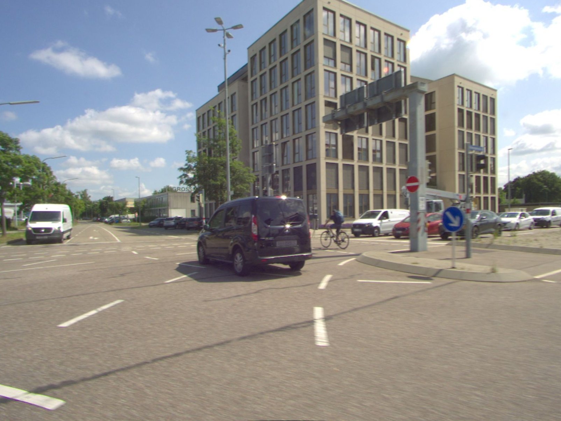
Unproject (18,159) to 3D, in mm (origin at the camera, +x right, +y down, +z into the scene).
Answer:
(-18830, -3549, 25146)

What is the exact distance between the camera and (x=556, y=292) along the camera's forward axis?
260 inches

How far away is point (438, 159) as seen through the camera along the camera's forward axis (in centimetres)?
5854

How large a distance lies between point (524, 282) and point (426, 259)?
389cm

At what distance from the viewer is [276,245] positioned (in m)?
7.52

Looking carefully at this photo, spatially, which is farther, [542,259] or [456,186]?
[456,186]

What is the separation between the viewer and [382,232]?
23335mm

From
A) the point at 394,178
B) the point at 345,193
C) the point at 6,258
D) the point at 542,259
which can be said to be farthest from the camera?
the point at 394,178

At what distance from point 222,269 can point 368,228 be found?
15.1 m

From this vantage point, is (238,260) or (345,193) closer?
(238,260)

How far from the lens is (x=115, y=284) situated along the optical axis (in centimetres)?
775

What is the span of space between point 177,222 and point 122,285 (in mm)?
41143

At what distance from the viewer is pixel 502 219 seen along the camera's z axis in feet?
88.6

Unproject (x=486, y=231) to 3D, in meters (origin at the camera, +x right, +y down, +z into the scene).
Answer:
(10.95, 1.05, 18.08)

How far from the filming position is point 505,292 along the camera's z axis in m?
6.60

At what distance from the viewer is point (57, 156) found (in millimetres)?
44894

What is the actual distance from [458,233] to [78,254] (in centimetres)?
1479

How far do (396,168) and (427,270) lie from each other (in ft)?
138

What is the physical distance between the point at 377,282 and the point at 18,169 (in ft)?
89.0

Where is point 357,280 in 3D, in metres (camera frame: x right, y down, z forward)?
(1.78, 1.56, 7.88)

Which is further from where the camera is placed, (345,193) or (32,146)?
(345,193)

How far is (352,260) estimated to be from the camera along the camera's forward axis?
429 inches

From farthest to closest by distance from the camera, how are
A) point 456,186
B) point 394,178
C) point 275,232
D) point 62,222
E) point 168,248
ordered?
point 456,186
point 394,178
point 62,222
point 168,248
point 275,232
